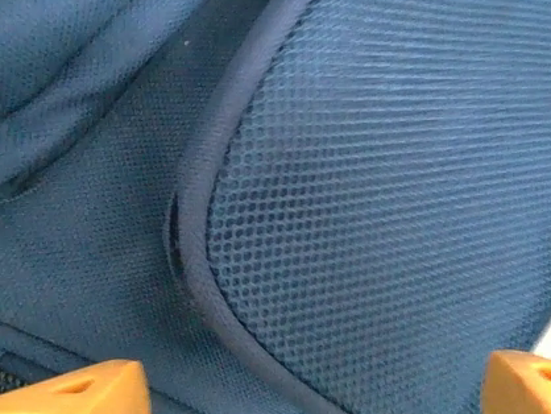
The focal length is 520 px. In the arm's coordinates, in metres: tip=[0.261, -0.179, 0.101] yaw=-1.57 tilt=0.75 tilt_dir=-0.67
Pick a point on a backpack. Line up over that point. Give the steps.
Backpack: pixel (298, 144)
Going straight down, the gripper lands at: (296, 375)
Error right in the image: about -0.002 m
Error up in the image: about 0.045 m
Image right, in the arm's axes = (cos(yaw), sin(yaw)) = (cos(-1.57), sin(-1.57)) = (0.001, -1.000)
Image up, in the arm's axes = (-sin(yaw), cos(yaw)) = (1.000, 0.001)
Move = error right * image right + error up * image up = -0.002 * (0.001, -1.000) + 0.045 * (1.000, 0.001) = (0.045, 0.002) m
Target = tip + move = (0.261, -0.179) + (0.045, 0.002) = (0.306, -0.177) m
Length of the move = sqrt(0.045^2 + 0.002^2) = 0.045 m
Already lined up (within 0.02 m)? 0.045 >= 0.02, so no
